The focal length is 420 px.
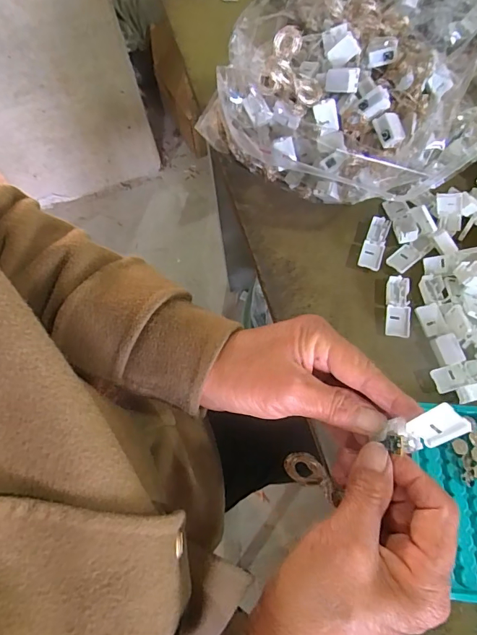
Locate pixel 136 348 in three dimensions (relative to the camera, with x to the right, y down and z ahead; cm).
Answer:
(-6.3, 1.9, 25.5)

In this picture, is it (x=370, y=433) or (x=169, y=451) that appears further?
(x=169, y=451)

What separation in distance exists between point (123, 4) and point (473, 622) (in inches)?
54.15

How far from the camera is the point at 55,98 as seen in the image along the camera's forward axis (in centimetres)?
100.7

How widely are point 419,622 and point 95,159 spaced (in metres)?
1.26

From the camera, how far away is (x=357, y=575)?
0.19 meters

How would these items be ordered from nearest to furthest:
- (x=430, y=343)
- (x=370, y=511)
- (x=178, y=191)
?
(x=370, y=511) < (x=430, y=343) < (x=178, y=191)

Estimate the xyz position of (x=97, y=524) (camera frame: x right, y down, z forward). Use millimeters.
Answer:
(-62, 91, 183)

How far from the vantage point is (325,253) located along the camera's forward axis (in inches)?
15.37

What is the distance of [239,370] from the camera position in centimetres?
23.6

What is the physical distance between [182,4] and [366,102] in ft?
1.16

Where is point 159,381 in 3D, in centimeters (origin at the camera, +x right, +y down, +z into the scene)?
(-4.9, 4.0, 25.9)

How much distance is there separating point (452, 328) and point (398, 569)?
210 mm

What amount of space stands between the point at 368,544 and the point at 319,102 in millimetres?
326

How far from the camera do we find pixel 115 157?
120.2cm

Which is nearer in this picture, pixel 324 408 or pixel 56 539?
pixel 56 539

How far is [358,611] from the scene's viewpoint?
0.626 feet

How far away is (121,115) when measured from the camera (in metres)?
1.10

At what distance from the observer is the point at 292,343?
0.802ft

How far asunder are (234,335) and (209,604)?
0.710 feet

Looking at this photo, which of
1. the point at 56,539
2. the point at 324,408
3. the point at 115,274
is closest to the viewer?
the point at 56,539

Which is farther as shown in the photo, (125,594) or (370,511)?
(370,511)

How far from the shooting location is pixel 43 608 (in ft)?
0.58
